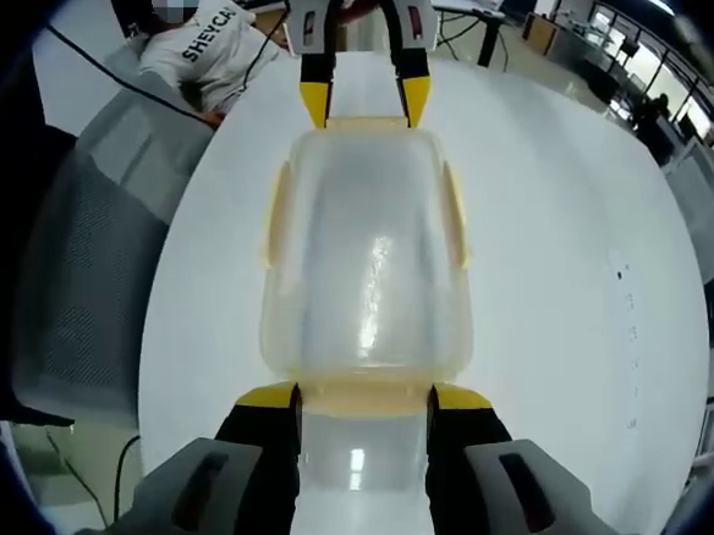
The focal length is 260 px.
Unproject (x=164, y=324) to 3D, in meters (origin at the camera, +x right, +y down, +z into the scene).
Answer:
(-0.203, 0.059, 0.215)

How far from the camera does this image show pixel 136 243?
26.0cm

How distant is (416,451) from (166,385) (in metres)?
0.244

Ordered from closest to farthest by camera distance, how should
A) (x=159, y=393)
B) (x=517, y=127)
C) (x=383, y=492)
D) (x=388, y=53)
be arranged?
(x=383, y=492), (x=159, y=393), (x=517, y=127), (x=388, y=53)

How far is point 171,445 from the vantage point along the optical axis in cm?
16.6

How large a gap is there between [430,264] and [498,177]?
0.172m

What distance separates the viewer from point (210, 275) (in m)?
0.232

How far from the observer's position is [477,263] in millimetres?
226

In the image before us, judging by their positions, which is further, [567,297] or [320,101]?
[567,297]

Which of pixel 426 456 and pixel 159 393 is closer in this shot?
pixel 426 456

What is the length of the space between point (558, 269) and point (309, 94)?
0.941ft

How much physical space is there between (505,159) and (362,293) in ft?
0.871

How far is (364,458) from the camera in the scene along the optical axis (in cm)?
16.7

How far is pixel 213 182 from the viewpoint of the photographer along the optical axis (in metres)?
0.280

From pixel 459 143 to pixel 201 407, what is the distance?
413 millimetres

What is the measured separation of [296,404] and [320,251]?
0.428 ft

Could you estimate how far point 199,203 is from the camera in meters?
0.269

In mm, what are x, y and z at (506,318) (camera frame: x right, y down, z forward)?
(136, 46, 205)

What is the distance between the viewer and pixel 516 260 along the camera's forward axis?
22.5cm

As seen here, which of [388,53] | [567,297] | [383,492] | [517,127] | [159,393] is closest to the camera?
[383,492]

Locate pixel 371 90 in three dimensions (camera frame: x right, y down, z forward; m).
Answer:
(0.022, -0.277, 0.339)

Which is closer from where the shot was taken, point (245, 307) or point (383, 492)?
point (383, 492)

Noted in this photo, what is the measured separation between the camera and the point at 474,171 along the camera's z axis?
0.269 metres
